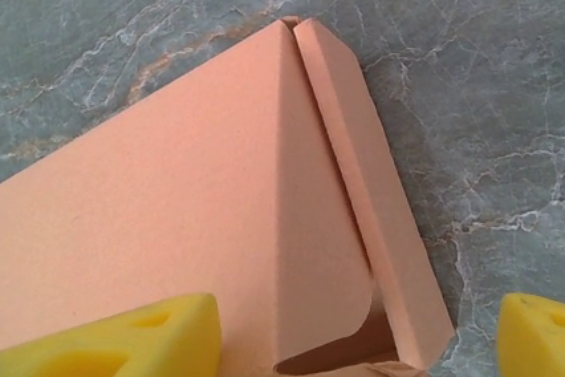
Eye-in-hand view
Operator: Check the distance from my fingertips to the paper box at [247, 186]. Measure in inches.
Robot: 1.7 in
